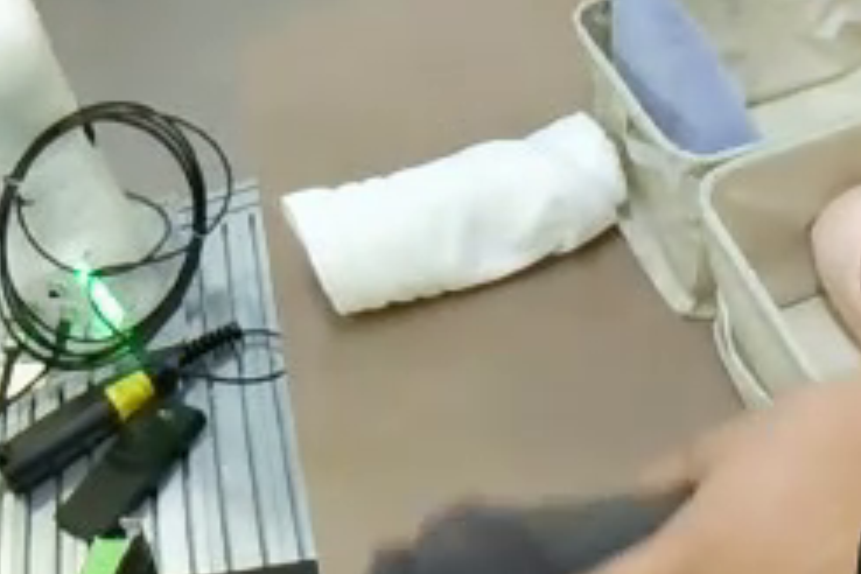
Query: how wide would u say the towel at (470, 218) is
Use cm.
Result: 9.2
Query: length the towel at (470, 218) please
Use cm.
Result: 22.9
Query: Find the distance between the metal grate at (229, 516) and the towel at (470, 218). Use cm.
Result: 32.6
